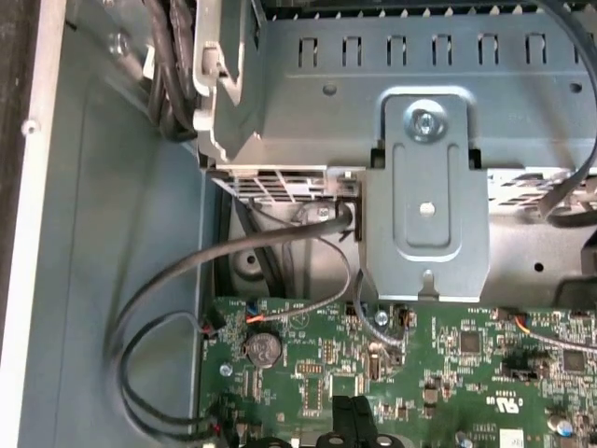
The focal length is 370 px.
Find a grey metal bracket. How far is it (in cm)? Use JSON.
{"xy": [425, 246], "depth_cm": 14.7}
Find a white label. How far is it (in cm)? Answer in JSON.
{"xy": [147, 69], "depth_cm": 15.5}
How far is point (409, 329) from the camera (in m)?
0.222
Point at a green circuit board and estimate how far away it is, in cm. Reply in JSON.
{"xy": [467, 372], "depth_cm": 21.7}
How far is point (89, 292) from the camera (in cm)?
12.6
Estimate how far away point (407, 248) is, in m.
0.147
